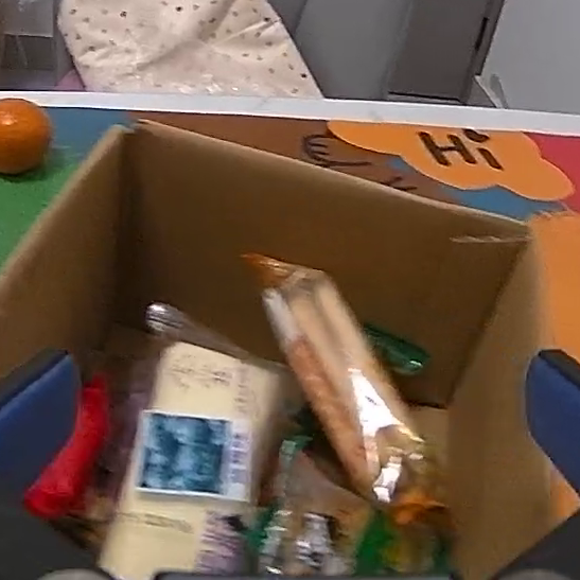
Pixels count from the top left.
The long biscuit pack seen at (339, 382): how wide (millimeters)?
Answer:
Probably around 26 mm.
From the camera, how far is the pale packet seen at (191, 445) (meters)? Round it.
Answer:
It's 0.22 m away.
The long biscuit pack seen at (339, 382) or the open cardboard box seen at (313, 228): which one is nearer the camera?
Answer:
Closer: the long biscuit pack
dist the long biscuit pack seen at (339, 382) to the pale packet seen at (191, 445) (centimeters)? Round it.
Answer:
It comes to 5 cm.
